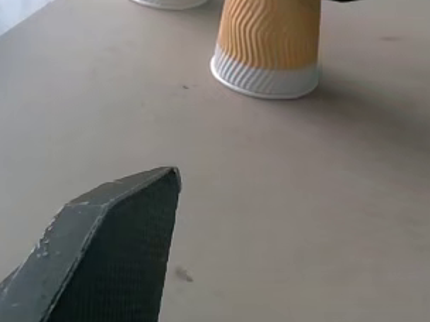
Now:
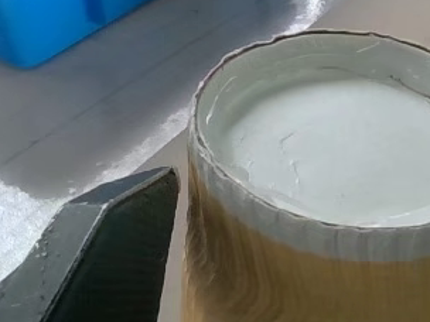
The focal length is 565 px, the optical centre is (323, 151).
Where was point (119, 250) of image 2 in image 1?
on the gripper
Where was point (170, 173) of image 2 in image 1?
on the gripper
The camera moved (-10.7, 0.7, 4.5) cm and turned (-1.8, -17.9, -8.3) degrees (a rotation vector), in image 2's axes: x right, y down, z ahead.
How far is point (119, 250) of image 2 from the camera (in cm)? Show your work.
Match in image 1: it moves with the camera, so can't triangulate
Estimated depth ≈ 7.7 cm
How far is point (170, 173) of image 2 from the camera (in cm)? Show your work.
Match in image 1: it moves with the camera, so can't triangulate
Estimated depth ≈ 10.1 cm
